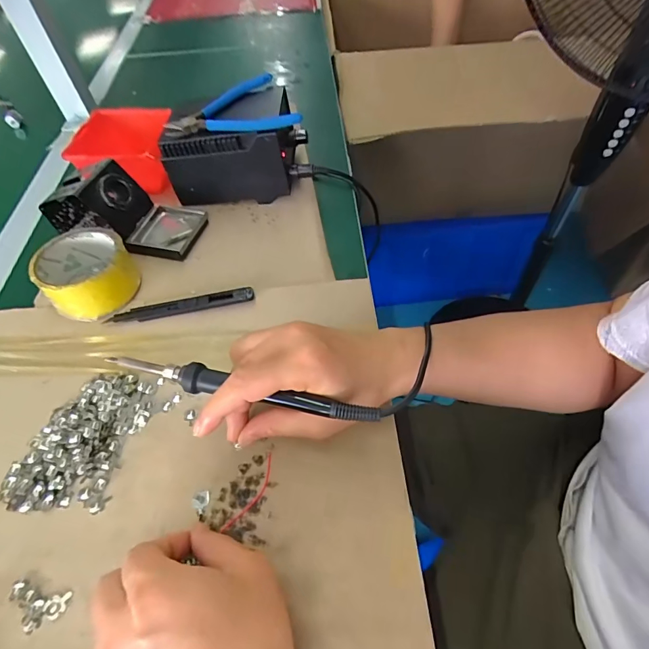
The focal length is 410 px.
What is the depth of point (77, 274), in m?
0.390
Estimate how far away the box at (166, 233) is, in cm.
46.8
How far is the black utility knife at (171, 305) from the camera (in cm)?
40.5
